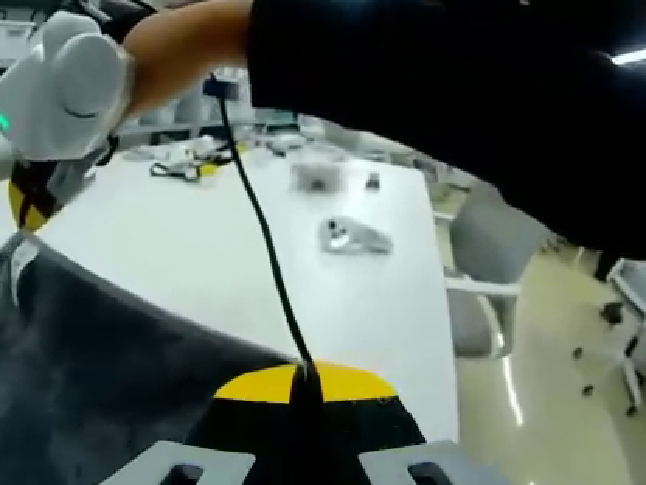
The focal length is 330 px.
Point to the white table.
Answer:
(264,246)

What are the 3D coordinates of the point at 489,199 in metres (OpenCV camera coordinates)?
(0.504, -0.120, 0.896)

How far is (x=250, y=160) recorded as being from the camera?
120.0cm

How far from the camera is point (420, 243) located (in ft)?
2.12

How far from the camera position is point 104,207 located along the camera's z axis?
0.58 m

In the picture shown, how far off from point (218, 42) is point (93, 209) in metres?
0.58

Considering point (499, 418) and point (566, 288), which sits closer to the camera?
point (499, 418)

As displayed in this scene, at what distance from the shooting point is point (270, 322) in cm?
35.6

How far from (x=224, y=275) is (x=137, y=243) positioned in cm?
17.3

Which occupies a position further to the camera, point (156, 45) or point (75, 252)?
point (75, 252)

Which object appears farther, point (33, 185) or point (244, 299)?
point (244, 299)

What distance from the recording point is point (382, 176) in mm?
1252

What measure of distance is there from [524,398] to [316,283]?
4.906 ft

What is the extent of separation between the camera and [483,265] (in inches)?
33.40

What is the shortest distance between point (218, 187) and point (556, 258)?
3.62 meters

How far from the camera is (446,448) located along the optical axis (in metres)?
0.06

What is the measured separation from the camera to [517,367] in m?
1.49

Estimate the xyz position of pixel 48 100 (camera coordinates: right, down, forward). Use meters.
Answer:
(-0.123, -0.062, 0.099)
